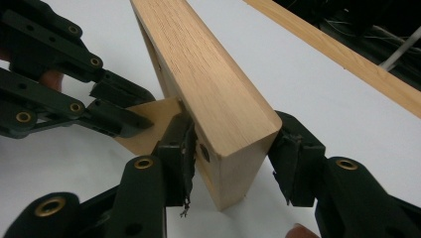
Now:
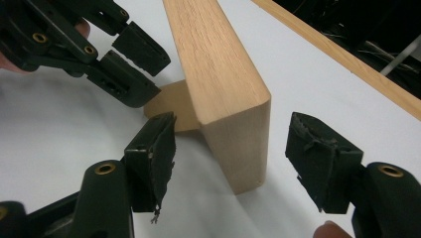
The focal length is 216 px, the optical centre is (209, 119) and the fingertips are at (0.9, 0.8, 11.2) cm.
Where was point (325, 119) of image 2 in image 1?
[302, 118]
